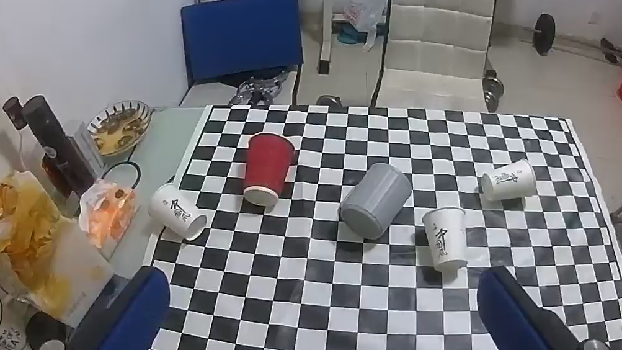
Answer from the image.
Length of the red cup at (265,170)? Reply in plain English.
I make the red cup at (265,170) about 13.0 centimetres.
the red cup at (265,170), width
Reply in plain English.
Somewhere near 7.5 centimetres.
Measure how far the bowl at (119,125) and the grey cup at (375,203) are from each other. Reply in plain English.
Looks like 62.3 centimetres.
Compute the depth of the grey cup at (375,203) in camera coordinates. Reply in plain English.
About 58.4 centimetres.
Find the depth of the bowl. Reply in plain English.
Looks like 81.5 centimetres.
